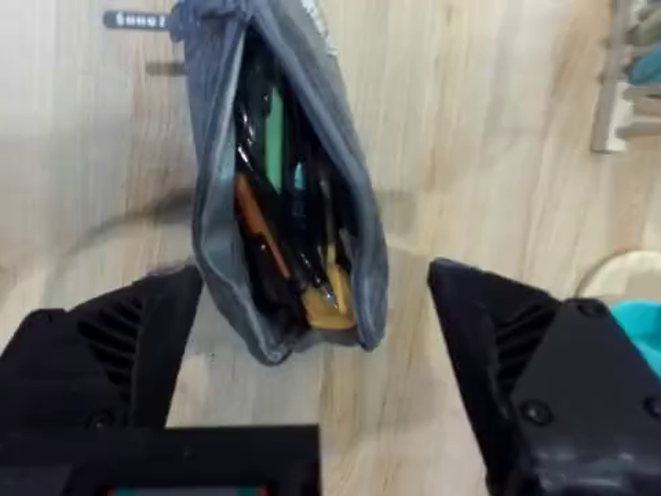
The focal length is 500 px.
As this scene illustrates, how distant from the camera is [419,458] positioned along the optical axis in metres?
0.38

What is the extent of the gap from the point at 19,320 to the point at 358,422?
235 millimetres

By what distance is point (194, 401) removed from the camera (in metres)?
0.34

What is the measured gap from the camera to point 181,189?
315 millimetres

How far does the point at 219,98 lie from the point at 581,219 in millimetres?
276

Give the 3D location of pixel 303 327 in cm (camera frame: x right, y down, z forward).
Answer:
(-1.6, 4.8, 30.3)

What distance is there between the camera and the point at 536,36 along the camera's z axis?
1.113 feet

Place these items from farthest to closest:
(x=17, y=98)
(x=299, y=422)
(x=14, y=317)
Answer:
1. (x=299, y=422)
2. (x=14, y=317)
3. (x=17, y=98)

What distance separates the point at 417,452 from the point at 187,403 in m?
0.17

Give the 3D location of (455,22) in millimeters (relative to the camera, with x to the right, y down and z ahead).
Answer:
(81, -146, 328)

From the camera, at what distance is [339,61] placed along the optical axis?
319mm

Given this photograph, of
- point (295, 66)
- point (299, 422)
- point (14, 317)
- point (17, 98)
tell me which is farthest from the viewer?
point (299, 422)

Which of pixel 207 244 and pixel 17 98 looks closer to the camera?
pixel 207 244

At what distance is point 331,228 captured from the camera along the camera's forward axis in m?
0.31

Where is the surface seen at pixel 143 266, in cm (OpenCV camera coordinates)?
(-11.9, 1.2, 31.8)

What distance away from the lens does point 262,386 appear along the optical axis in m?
0.35

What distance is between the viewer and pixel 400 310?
13.96 inches

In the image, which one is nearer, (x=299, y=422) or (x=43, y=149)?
(x=43, y=149)

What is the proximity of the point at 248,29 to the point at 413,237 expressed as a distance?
0.18 meters

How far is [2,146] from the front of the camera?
29.2 centimetres

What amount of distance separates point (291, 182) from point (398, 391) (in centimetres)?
17.2

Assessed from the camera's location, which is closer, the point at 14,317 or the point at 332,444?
the point at 14,317

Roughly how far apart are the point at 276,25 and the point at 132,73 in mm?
123
